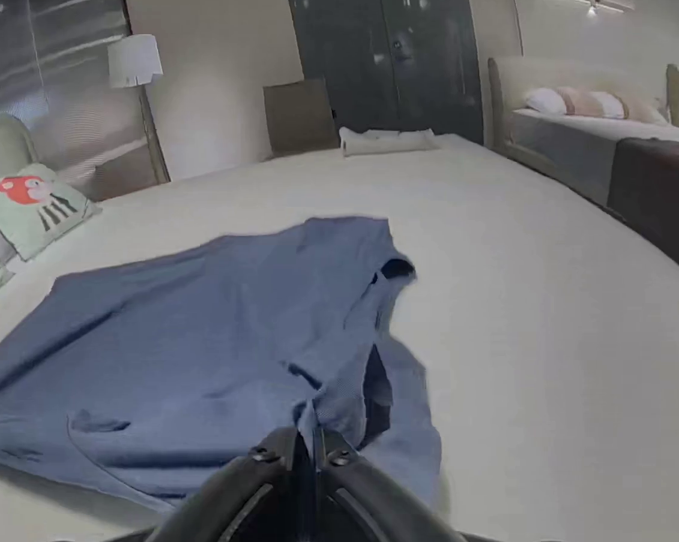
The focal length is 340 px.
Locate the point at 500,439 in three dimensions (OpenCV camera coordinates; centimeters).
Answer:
(11.0, 11.0, 19.4)

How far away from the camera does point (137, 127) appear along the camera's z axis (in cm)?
229.3

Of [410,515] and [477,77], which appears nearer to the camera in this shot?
[410,515]

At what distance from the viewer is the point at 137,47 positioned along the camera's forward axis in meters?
1.631

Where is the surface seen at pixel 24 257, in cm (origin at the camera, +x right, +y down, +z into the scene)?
(-101.3, -5.8, 79.0)

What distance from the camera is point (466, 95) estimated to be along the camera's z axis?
2.549 m

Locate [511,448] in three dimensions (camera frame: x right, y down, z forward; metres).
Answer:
(0.115, 0.114, 0.186)

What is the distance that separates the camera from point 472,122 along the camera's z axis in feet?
8.749

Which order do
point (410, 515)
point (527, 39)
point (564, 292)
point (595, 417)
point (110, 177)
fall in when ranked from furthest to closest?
point (527, 39)
point (110, 177)
point (564, 292)
point (595, 417)
point (410, 515)

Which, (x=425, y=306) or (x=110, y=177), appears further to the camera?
(x=110, y=177)

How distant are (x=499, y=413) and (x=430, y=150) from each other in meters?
0.945

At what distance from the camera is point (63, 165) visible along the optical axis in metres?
1.516

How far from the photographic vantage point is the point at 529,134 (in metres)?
2.135

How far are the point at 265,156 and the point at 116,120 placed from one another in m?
1.251

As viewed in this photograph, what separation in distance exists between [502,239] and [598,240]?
0.153 meters

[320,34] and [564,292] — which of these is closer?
[564,292]

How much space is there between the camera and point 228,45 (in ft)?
7.471

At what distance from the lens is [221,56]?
7.591ft

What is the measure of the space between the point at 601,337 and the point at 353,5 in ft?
9.525

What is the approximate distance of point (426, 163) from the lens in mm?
869

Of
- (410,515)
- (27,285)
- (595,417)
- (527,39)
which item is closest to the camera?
(410,515)

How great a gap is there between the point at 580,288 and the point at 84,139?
2.519 m

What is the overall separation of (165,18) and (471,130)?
2.793 m
